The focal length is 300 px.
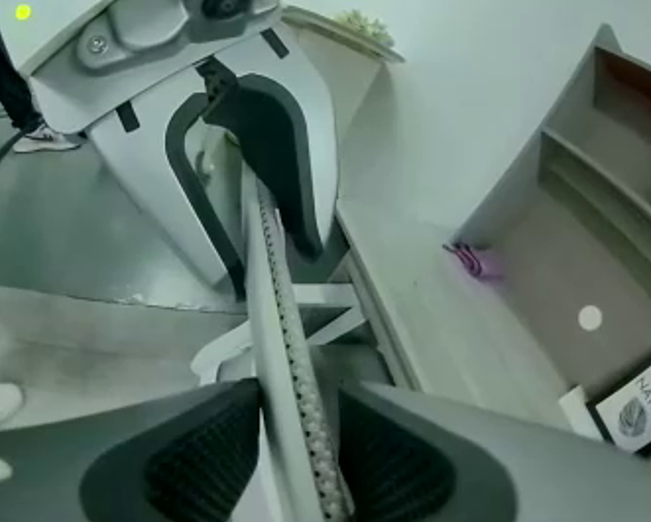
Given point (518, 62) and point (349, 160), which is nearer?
point (518, 62)

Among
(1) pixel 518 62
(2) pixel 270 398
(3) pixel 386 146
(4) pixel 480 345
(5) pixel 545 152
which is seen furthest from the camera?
(3) pixel 386 146

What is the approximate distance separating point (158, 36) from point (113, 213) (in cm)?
97.5

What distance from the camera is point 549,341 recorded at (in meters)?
0.572

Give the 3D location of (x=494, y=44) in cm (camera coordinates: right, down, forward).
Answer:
(51.9, -63.0, 69.7)

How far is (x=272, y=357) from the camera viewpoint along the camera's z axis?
3.99 inches

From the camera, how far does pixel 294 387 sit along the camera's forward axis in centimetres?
9.6

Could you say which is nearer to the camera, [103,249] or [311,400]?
[311,400]

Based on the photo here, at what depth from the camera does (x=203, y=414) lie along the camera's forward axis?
0.227 feet

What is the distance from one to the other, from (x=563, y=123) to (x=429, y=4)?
82.5 cm

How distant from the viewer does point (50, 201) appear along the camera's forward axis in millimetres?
713

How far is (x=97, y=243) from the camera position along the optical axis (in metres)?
0.721

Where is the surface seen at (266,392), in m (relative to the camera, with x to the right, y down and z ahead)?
(-0.020, 0.046, 0.097)

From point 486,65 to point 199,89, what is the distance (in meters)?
0.973

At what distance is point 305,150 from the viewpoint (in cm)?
12.6

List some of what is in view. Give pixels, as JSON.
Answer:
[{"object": "chair", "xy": [325, 300]}]

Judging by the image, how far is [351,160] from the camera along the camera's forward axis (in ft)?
4.307
